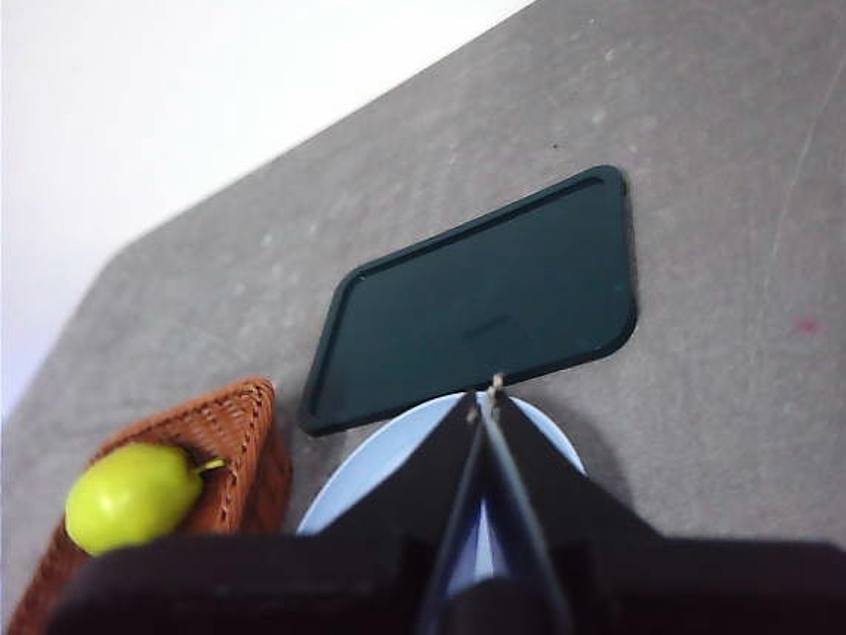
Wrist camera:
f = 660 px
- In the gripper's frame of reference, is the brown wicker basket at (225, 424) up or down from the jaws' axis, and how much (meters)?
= down by 0.199
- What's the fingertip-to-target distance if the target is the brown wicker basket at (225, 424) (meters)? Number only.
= 0.409
